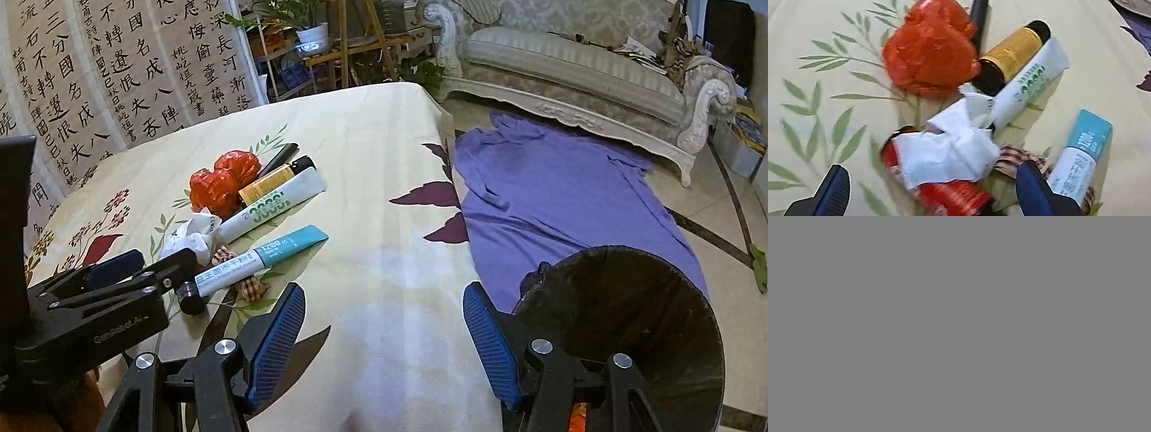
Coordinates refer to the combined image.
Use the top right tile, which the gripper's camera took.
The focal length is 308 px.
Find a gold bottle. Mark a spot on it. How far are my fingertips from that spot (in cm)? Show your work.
Where the fingertips would meet: at (931, 173), depth ~ 13.1 cm
Gold bottle: at (1013, 52), depth ~ 18.1 cm
Forward = object depth - fingertip depth = 18.1 - 13.1 = 5.0 cm
Right of the fingertips ~ 5.0 cm
Down from the fingertips ~ -5.9 cm
Total distance = sqrt(forward**2 + right**2 + down**2) = sqrt(5.0**2 + 5.0**2 + (-5.9)**2) = 9.2 cm
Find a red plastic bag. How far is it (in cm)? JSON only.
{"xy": [928, 52], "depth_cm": 15.6}
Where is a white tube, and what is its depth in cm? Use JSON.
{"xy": [1028, 82], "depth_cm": 17.3}
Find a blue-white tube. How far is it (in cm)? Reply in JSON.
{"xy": [1083, 157], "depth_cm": 13.4}
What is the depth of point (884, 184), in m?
0.144
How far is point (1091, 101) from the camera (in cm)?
18.5
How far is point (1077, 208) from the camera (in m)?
0.084
